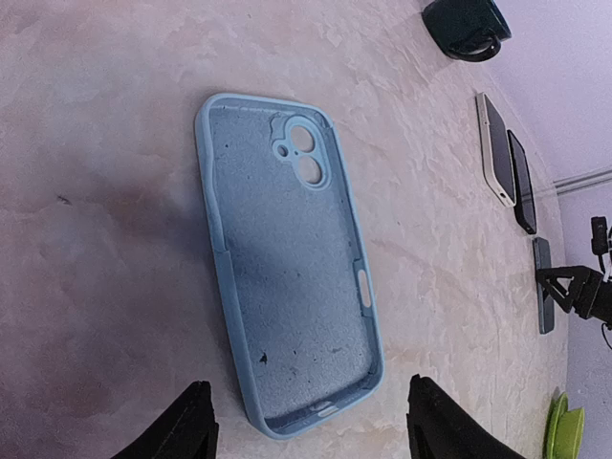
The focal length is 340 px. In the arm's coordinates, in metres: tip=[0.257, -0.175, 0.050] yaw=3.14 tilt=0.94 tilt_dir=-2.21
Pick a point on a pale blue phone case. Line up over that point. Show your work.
Pale blue phone case: pixel (287, 277)
Going straight down, the gripper lands at: (249, 379)
Gap right in the picture ≈ 0.022 m
Gap up in the picture ≈ 0.043 m
Picture right, in the arm's axes = (cos(yaw), sin(yaw)) = (cos(3.14), sin(3.14)) = (-1.000, 0.002)
Picture up, in the arm's axes = (-sin(yaw), cos(yaw)) = (-0.002, -1.000)
Move = gap right × picture right + gap up × picture up = 0.022 × (-1.000, 0.002) + 0.043 × (-0.002, -1.000) = (-0.022, -0.043) m
New position = tip + move = (0.257, -0.175) + (-0.022, -0.043) = (0.235, -0.218) m
Distance to move = √((-0.022)² + (-0.043)²) = 0.048 m
Lined up to begin with (within 0.02 m)? 0.048 ≥ 0.02, so no
